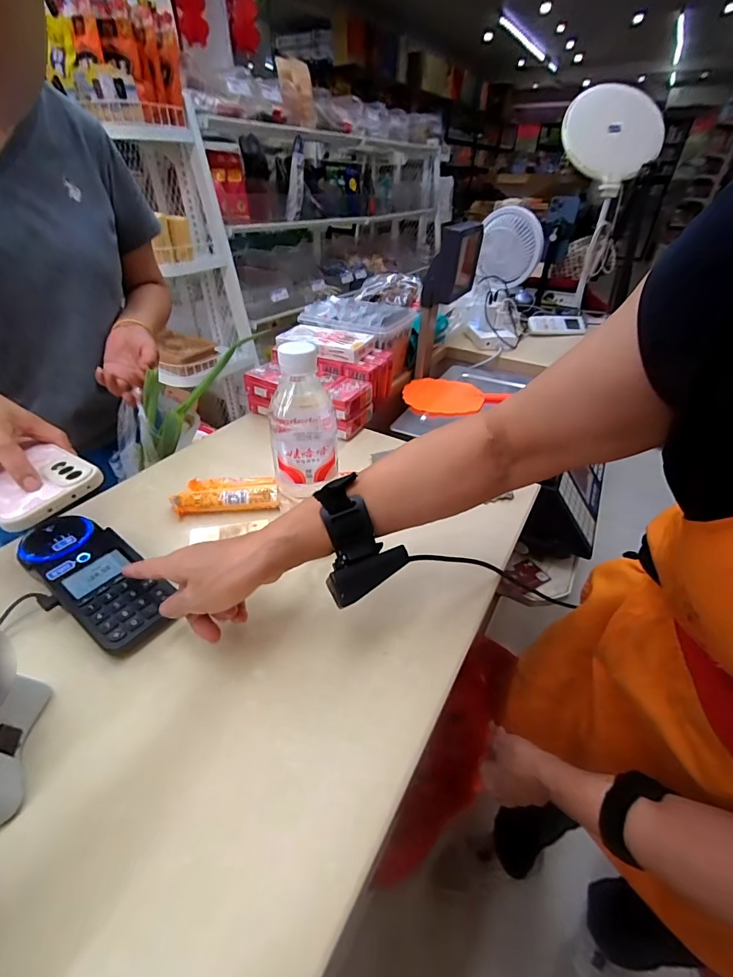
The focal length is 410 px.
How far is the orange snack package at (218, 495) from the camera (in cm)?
52.2
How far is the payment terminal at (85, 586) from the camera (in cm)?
41.0
